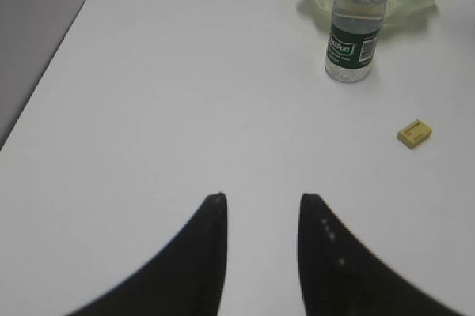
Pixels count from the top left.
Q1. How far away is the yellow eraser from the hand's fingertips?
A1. The gap is 36 cm.

